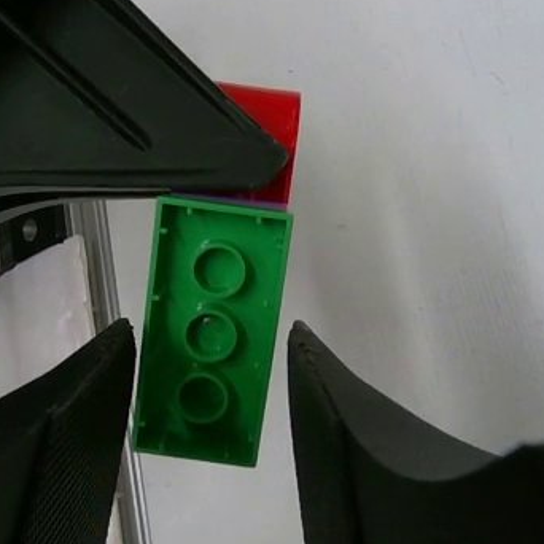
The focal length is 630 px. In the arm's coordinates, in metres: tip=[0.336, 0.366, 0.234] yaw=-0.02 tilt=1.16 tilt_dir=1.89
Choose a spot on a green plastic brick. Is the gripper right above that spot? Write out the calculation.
Green plastic brick: pixel (220, 260)
Going straight down, the gripper lands at: (209, 334)
Gap right in the picture ≈ 0.006 m
Gap up in the picture ≈ 0.016 m
Picture right, in the arm's axes = (cos(yaw), sin(yaw)) = (cos(-0.02), sin(-0.02)) = (1.000, -0.020)
Picture up, in the arm's axes = (-sin(yaw), cos(yaw)) = (0.020, 1.000)
Move = gap right × picture right + gap up × picture up = 0.006 × (1.000, -0.020) + 0.016 × (0.020, 1.000) = (0.006, 0.016) m
New position = tip + move = (0.336, 0.366) + (0.006, 0.016) = (0.342, 0.382) m
Distance to move = √(0.006² + 0.016²) = 0.017 m
Lined up (within 0.02 m)? 0.017 < 0.02, so yes
